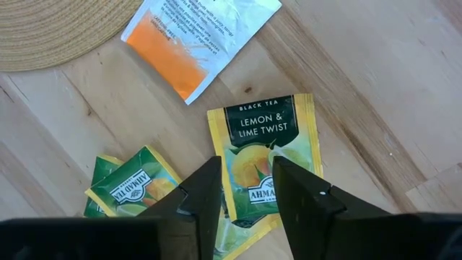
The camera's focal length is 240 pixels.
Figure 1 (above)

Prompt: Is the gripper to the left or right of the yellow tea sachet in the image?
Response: right

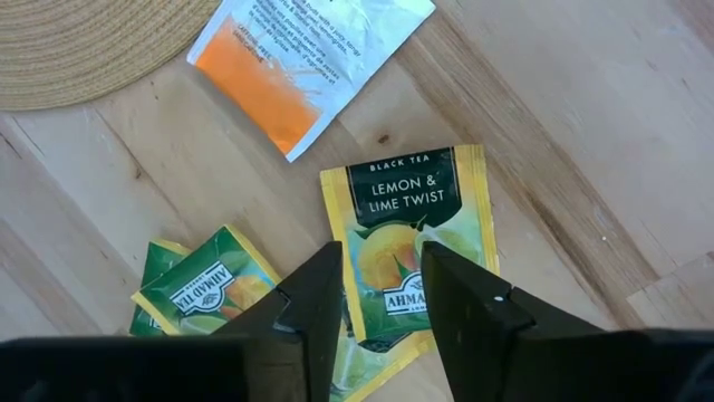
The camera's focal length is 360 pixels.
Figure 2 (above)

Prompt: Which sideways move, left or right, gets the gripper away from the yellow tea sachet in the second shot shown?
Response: right

